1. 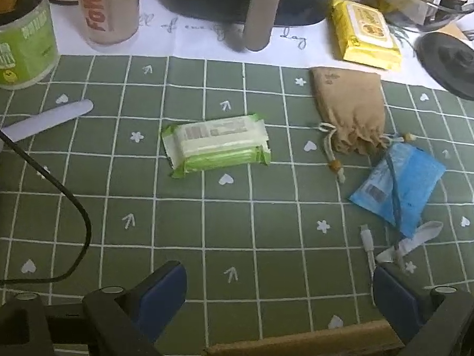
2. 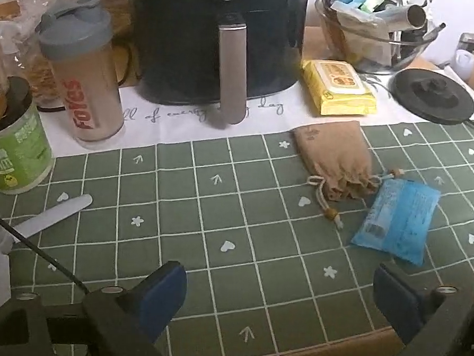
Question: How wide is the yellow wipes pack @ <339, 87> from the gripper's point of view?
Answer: 9.5 centimeters

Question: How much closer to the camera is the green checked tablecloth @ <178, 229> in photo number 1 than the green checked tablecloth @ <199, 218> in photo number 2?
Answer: 6.9 centimeters

